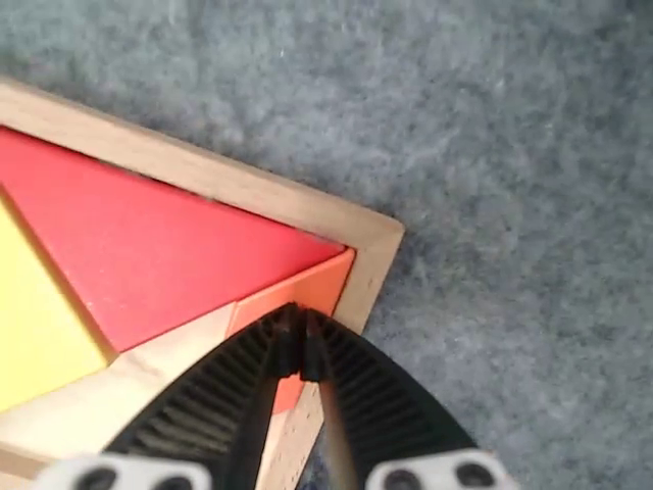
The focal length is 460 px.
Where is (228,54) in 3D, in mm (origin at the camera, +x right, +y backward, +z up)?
(-23, -114, 45)

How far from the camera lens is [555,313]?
12.9cm

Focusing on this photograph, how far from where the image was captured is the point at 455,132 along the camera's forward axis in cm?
11.6

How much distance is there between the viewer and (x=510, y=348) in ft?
0.434

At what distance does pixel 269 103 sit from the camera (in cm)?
11.6

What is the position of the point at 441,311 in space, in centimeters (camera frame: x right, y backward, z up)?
(3.4, -13.0, -2.0)

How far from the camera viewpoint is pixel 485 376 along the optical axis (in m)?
0.135

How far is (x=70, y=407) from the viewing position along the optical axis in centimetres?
14.2

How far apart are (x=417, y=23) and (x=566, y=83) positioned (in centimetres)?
3.9

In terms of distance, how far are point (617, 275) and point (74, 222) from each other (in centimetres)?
14.2

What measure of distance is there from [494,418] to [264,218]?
0.091 meters

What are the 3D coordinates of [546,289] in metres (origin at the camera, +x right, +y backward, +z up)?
(0.061, -0.127, -0.014)

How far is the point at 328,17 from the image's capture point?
0.362 ft

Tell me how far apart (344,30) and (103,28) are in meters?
0.059

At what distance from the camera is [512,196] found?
4.72 inches

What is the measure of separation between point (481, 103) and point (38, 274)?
0.119 metres

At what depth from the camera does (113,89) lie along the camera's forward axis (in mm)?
118
